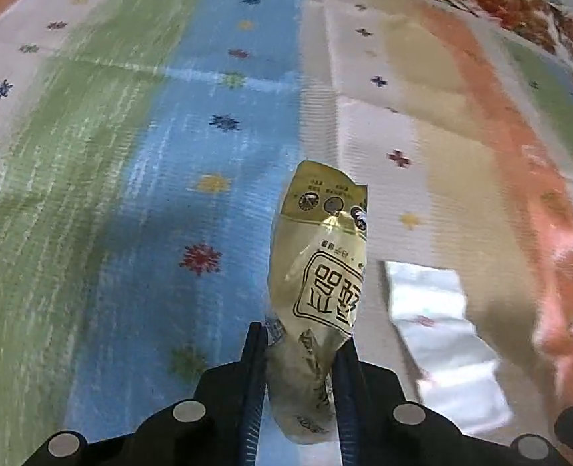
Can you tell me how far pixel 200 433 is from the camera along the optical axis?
0.074 meters

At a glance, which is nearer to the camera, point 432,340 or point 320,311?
point 320,311

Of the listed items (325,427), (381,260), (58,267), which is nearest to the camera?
(325,427)

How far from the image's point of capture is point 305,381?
0.366 ft

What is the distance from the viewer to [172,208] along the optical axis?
0.246m

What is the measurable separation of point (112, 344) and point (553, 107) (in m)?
0.681

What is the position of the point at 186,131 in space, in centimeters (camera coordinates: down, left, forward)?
(-7.3, 7.2, 28.4)

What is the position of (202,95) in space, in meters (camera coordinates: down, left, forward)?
(-0.110, 0.068, 0.311)

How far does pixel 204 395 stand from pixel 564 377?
0.963ft

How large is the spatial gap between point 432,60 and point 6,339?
0.510 meters

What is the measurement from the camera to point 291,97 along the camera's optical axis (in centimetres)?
33.7

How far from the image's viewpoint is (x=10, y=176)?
0.737 feet

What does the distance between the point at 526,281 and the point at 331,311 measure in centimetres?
25.5

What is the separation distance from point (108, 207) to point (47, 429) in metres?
0.134

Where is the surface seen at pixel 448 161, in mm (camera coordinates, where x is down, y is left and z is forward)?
(-64, -143, 341)

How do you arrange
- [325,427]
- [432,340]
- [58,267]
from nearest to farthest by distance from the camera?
[325,427] < [58,267] < [432,340]

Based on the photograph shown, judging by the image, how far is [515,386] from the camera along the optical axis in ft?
0.775

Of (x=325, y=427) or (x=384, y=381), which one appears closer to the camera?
(x=384, y=381)

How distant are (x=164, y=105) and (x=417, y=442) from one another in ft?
0.950

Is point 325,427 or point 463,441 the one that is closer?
point 463,441

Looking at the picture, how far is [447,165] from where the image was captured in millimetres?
338

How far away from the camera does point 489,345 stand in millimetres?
250

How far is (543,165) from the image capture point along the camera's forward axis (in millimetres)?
395
